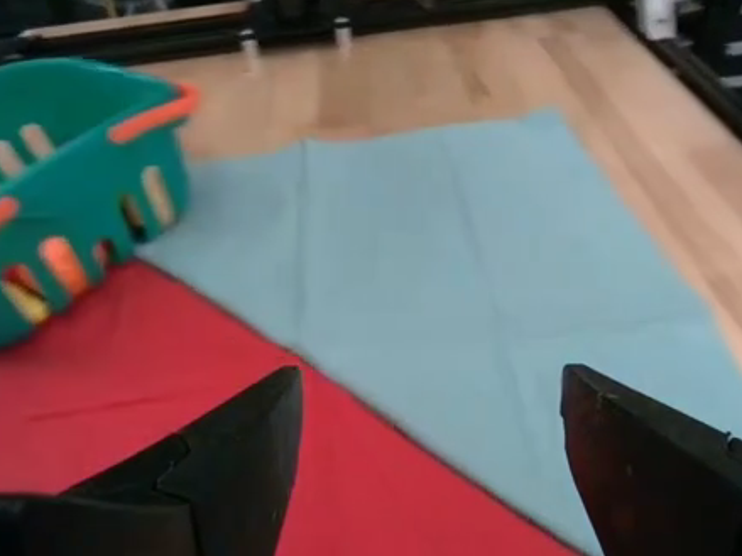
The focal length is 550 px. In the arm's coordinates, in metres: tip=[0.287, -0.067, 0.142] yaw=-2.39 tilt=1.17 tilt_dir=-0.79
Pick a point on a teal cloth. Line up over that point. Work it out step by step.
Teal cloth: at (436, 254)
Spot straight below the gripper: below the picture
Error right in the picture: about 0.022 m
Error up in the picture: about 0.214 m
Picture right, in the arm's axes = (cos(yaw), sin(yaw)) = (cos(-2.39), sin(-2.39)) = (-0.731, -0.683)
Picture up, in the arm's axes = (-sin(yaw), cos(yaw)) = (0.683, -0.731)
Move = error right * picture right + error up * picture up = 0.022 * (-0.731, -0.683) + 0.214 * (0.683, -0.731) = (0.130, -0.171) m
New position = tip + move = (0.287, -0.067) + (0.130, -0.171) = (0.417, -0.238) m
Distance to move = sqrt(0.130^2 + (-0.171)^2) = 0.215 m
Lined up before moving (within 0.02 m)? 0.215 >= 0.02, so no
